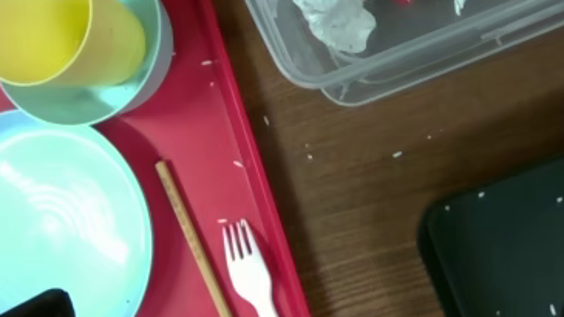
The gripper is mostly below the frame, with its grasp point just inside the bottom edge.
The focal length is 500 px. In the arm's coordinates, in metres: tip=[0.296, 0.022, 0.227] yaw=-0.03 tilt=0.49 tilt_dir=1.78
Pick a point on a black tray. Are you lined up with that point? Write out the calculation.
Black tray: pixel (493, 234)
Where the gripper would land: (362, 202)
Gap right in the image ≈ 0.082 m
Gap up in the image ≈ -0.018 m
Image right, in the arm's axes = (cos(yaw), sin(yaw)) = (cos(-0.03), sin(-0.03)) = (1.000, -0.030)
Image up, in the arm's axes = (-sin(yaw), cos(yaw)) = (0.030, 1.000)
Move = gap right × image right + gap up × image up = 0.082 × (1.000, -0.030) + (-0.018) × (0.030, 1.000) = (0.081, -0.020) m
Goal = tip + move = (0.296, 0.022) + (0.081, -0.020) = (0.377, 0.002) m
Distance to move = √(0.081² + (-0.020)²) = 0.083 m
Lined up (within 0.02 m)? 0.083 ≥ 0.02, so no
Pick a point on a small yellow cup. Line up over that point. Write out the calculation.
Small yellow cup: pixel (57, 34)
Where the gripper would land: (362, 202)
Gap right in the image ≈ -0.188 m
Gap up in the image ≈ 0.105 m
Image right, in the arm's axes = (cos(yaw), sin(yaw)) = (cos(-0.03), sin(-0.03)) = (1.000, -0.030)
Image up, in the arm's axes = (-sin(yaw), cos(yaw)) = (0.030, 1.000)
Move = gap right × image right + gap up × image up = -0.188 × (1.000, -0.030) + 0.105 × (0.030, 1.000) = (-0.185, 0.111) m
Goal = tip + move = (0.296, 0.022) + (-0.185, 0.111) = (0.111, 0.133) m
Distance to move = √((-0.185)² + 0.111²) = 0.216 m
Lined up before the move (within 0.02 m)? 0.216 ≥ 0.02, so no
